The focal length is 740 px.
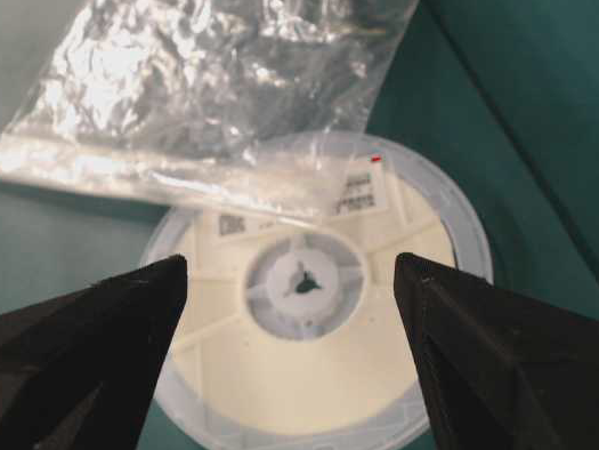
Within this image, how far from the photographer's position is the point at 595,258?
347 mm

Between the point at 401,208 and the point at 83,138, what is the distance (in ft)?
0.660

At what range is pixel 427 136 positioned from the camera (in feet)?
1.301

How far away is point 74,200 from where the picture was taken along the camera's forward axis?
43.5 cm

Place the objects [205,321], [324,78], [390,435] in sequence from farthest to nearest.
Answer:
[324,78] > [205,321] > [390,435]

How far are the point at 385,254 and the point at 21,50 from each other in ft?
0.984

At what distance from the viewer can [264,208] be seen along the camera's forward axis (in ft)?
1.291

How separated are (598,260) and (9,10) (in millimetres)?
423

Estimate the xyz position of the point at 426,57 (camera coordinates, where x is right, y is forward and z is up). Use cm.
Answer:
(7.1, 42.2, 9.4)

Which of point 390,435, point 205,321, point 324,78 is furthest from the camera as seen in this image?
point 324,78

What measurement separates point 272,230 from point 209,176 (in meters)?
0.052

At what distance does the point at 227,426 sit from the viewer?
1.120 feet

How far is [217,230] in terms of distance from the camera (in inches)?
15.49

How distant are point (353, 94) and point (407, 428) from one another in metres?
0.190

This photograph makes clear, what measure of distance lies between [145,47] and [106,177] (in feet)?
0.303

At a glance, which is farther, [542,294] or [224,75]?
[224,75]

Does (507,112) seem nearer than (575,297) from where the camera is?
No

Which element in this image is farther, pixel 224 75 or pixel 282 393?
pixel 224 75

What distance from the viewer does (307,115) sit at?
16.52 inches

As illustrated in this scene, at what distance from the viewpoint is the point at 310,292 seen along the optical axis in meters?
0.364

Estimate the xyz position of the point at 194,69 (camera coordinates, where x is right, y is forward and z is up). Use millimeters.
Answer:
(-62, 443, 93)

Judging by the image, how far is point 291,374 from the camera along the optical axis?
34.7cm

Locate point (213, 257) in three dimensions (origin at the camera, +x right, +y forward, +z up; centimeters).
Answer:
(-4.5, 38.6, -1.7)
